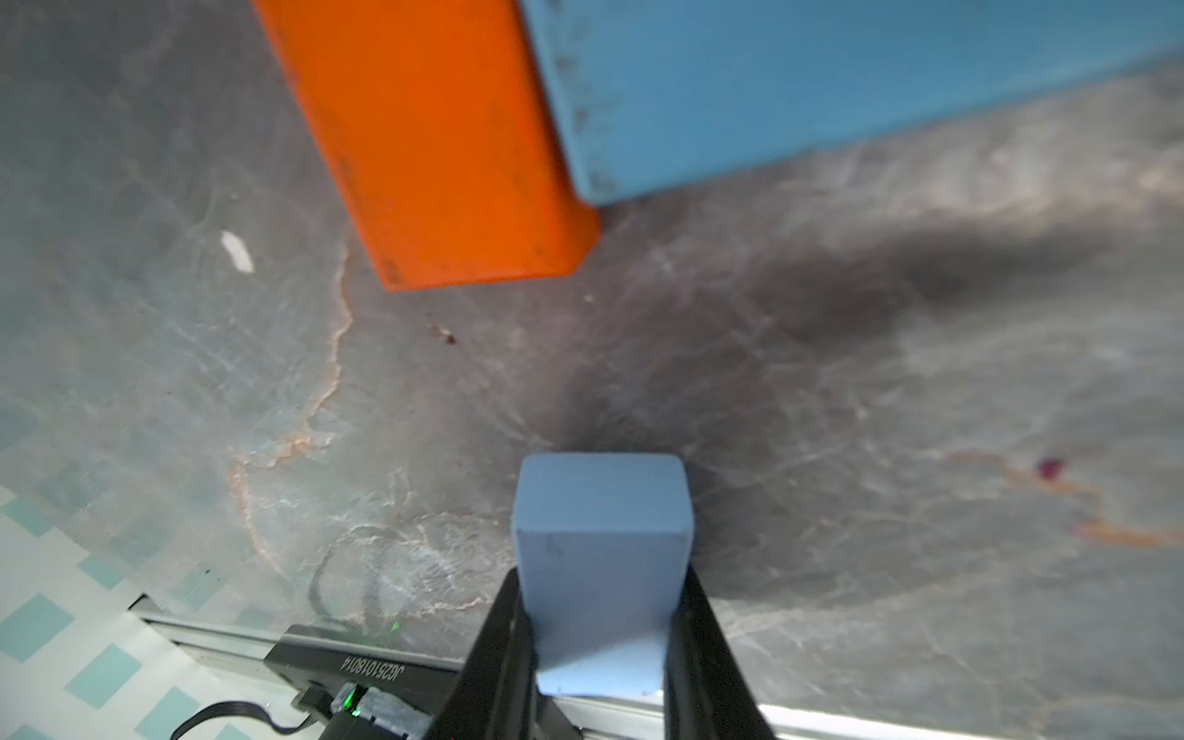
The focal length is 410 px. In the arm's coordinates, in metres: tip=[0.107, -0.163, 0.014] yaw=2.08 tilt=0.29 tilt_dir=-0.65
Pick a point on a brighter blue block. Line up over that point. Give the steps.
Brighter blue block: at (602, 525)
Spot straight below the gripper: (597, 593)
Offset right in the image ≈ 0.003 m
Offset up in the image ≈ 0.037 m
Image right, in the arm's axes = (cos(yaw), sin(yaw)) = (cos(2.08), sin(2.08)) = (-0.487, 0.873)
Image up, in the arm's axes = (-sin(yaw), cos(yaw)) = (-0.873, -0.487)
Move = offset right × image right + offset up × image up = 0.003 × (-0.487, 0.873) + 0.037 × (-0.873, -0.487) = (-0.034, -0.015) m
Target = tip + move = (0.107, -0.163) + (-0.034, -0.015) = (0.073, -0.178) m
Distance to move = √((-0.034)² + (-0.015)²) = 0.037 m
Lined up before moving (within 0.02 m)? 0.037 ≥ 0.02, so no
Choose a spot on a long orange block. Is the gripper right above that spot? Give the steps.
Long orange block: at (413, 81)
Spot straight below the gripper: (597, 593)
Offset right in the image ≈ -0.016 m
Offset up in the image ≈ 0.094 m
Image right, in the arm's axes = (cos(yaw), sin(yaw)) = (cos(2.08), sin(2.08)) = (-0.487, 0.873)
Image up, in the arm's axes = (-sin(yaw), cos(yaw)) = (-0.873, -0.487)
Move = offset right × image right + offset up × image up = -0.016 × (-0.487, 0.873) + 0.094 × (-0.873, -0.487) = (-0.074, -0.060) m
Target = tip + move = (0.107, -0.163) + (-0.074, -0.060) = (0.033, -0.223) m
Distance to move = √((-0.074)² + (-0.060)²) = 0.095 m
Lined up (within 0.02 m)? 0.095 ≥ 0.02, so no
